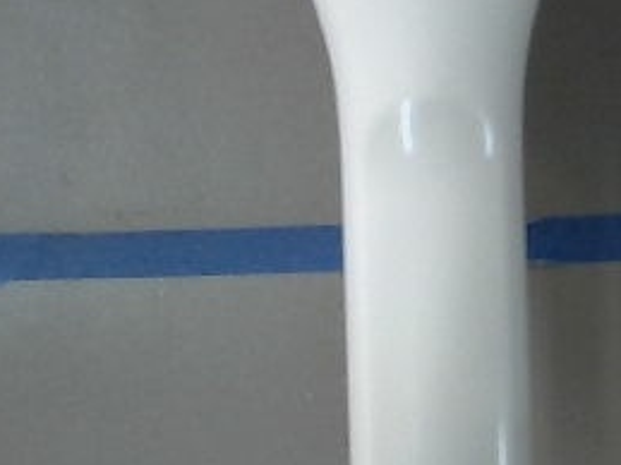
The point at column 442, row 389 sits 5.4 inches from the camera.
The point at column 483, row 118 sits 5.4 inches from the camera.
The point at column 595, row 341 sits 8.6 inches from the camera.
